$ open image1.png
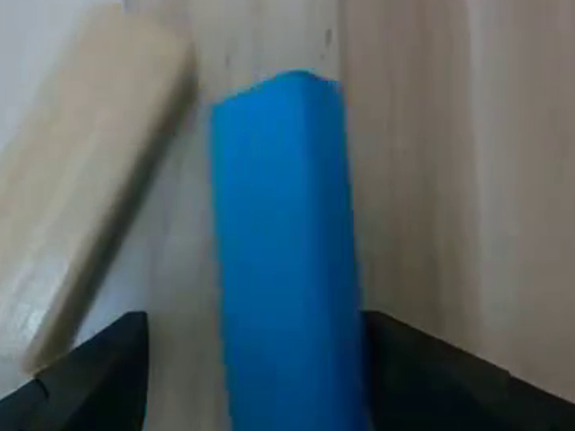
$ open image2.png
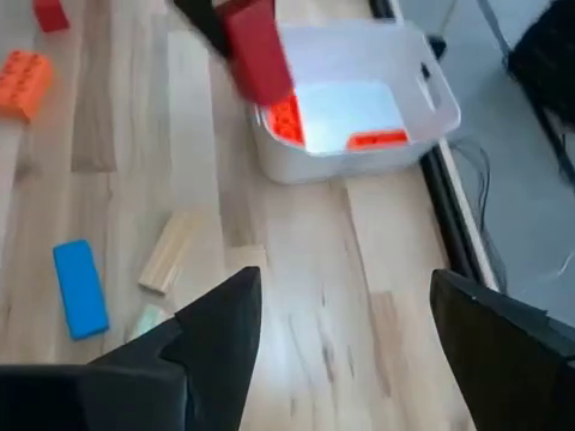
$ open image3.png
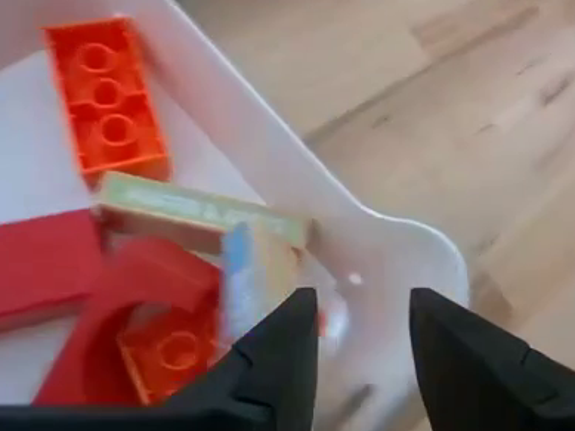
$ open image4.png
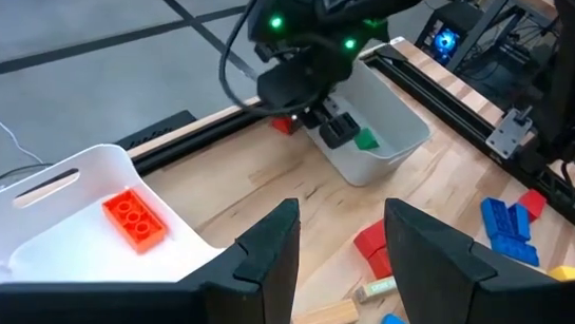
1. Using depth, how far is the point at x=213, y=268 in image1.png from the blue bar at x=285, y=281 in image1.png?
2.7 centimeters.
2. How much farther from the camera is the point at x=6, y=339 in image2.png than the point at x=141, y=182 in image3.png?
13.1 centimeters.
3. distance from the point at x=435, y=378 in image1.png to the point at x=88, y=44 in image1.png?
9.4 centimeters.
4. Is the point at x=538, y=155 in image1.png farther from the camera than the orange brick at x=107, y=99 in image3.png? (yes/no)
No.
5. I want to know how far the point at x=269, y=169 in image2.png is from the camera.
38.6 centimeters.
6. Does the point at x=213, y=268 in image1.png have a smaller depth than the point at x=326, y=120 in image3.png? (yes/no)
Yes.
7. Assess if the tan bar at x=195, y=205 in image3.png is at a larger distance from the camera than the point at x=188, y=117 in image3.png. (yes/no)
No.
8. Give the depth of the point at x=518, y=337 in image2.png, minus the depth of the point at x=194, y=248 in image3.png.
-12.0 centimeters.
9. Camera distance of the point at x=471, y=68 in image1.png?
14.4 centimeters.
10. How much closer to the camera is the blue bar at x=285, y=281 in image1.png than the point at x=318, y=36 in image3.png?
15.4 centimeters.
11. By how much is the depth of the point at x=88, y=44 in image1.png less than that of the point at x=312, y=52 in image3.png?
13.7 centimeters.
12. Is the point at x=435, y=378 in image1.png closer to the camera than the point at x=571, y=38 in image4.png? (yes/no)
Yes.
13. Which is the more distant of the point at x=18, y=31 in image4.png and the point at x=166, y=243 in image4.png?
The point at x=18, y=31 in image4.png.
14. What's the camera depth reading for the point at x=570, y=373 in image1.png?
13.3 centimeters.
